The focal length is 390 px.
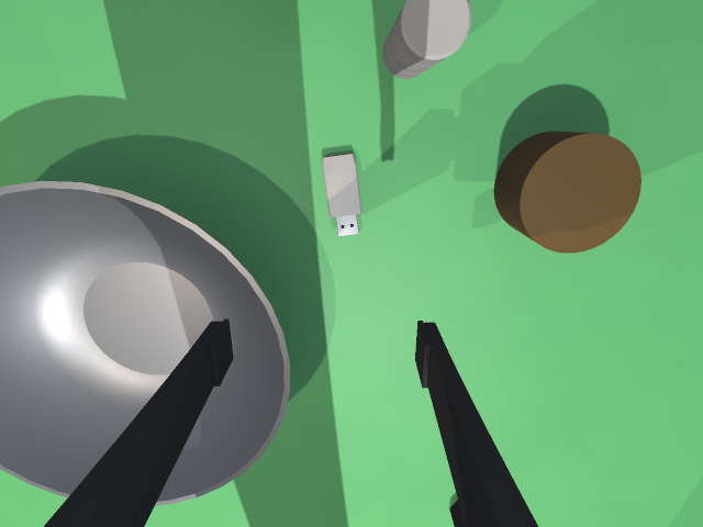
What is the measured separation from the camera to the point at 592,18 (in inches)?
7.64

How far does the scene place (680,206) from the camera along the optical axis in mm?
228

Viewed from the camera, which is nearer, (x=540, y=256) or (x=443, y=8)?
(x=443, y=8)

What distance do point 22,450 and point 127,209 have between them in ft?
0.52

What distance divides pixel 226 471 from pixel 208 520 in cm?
12.7

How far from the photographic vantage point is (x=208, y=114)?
0.677 feet

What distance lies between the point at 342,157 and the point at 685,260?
21.9 centimetres

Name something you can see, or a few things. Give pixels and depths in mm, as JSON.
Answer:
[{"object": "plug", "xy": [343, 192], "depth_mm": 215}, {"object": "cylinder", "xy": [425, 35], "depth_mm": 134}, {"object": "bowl", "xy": [122, 335], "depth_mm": 246}]

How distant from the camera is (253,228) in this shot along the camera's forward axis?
0.749ft

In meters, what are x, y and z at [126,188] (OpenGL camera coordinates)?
(-0.126, 0.042, -0.219)

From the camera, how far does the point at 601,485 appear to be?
0.30 m

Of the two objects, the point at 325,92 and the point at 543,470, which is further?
the point at 543,470

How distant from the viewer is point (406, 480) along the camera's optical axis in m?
0.30

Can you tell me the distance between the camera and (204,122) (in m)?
0.21

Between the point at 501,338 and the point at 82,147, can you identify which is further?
the point at 501,338

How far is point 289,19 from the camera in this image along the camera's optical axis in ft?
0.63

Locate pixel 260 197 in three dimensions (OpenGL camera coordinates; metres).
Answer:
(-0.051, 0.038, -0.222)

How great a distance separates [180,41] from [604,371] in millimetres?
325
